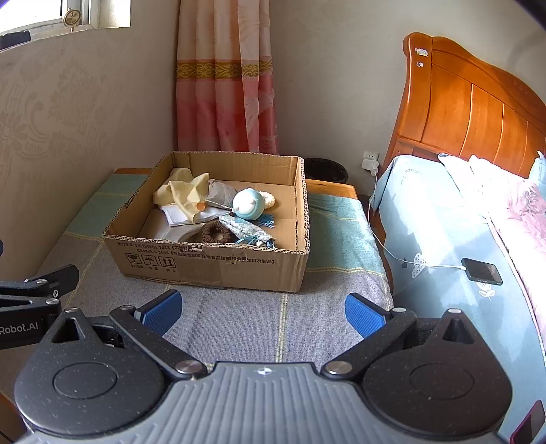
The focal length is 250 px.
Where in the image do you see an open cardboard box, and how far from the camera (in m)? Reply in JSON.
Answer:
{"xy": [205, 266], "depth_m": 0.289}

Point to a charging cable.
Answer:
[438,266]

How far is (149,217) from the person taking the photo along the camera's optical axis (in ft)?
1.26

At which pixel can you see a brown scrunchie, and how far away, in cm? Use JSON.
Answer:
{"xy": [216, 232], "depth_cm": 36.7}

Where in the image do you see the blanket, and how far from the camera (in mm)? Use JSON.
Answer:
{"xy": [239, 321], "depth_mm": 290}

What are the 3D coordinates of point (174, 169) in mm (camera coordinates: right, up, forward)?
(-174, 126, 461)

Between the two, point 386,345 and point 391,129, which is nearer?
point 386,345

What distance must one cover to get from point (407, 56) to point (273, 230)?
108.8 cm

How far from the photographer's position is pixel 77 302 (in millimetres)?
279

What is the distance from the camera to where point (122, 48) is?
0.41 metres

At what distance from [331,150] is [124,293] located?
120.7cm

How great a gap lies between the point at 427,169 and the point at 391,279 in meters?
0.49

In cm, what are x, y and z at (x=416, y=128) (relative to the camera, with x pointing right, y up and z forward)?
(68.3, 47.5, 91.4)

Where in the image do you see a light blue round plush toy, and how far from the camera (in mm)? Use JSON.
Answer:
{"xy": [248, 204], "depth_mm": 364}

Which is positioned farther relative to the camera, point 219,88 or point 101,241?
point 219,88

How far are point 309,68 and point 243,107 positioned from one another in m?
0.47

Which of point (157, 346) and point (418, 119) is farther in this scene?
point (418, 119)

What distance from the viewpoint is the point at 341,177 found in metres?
1.18

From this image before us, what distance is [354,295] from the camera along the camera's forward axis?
123 millimetres

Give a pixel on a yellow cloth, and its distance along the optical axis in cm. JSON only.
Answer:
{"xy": [184, 195], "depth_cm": 39.0}

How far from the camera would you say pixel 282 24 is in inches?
33.55

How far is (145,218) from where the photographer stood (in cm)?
37.9

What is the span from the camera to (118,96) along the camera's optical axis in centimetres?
47.6
